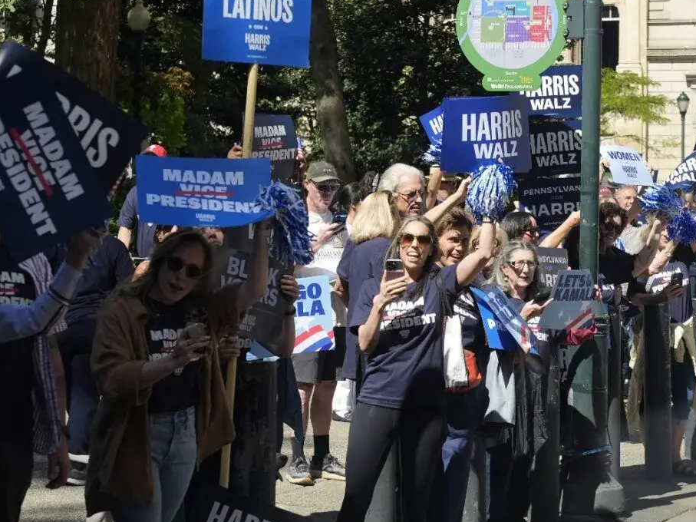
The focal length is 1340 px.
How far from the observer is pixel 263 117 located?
750 centimetres

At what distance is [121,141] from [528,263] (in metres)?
3.67

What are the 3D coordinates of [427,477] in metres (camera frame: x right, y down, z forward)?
(0.37, 1.00, 6.20)

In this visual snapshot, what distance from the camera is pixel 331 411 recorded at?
9227mm

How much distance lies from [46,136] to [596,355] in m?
5.02

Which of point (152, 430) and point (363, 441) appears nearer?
point (152, 430)

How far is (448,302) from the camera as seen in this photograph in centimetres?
627

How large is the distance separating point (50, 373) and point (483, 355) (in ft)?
8.83

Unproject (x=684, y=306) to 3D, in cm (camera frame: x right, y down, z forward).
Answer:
(266, 36, 1059)

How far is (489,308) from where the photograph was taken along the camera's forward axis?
7.03m

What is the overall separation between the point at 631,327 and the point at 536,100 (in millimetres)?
1928

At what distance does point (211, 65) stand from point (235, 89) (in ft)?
21.2

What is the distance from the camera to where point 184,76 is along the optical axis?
26427 mm

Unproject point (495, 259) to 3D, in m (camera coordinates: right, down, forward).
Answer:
(0.85, -0.01, 7.75)

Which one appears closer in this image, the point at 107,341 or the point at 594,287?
the point at 107,341

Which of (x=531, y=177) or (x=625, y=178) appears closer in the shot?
(x=531, y=177)

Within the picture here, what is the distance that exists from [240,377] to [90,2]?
11628 mm

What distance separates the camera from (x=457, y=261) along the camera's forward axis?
22.1 feet

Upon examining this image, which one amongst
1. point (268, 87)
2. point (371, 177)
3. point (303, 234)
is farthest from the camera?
point (268, 87)

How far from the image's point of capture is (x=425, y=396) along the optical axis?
20.2 ft

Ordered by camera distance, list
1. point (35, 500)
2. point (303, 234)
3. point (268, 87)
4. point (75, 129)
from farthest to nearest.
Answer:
1. point (268, 87)
2. point (35, 500)
3. point (303, 234)
4. point (75, 129)

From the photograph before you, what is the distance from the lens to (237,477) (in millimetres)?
5856

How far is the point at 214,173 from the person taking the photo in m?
5.36
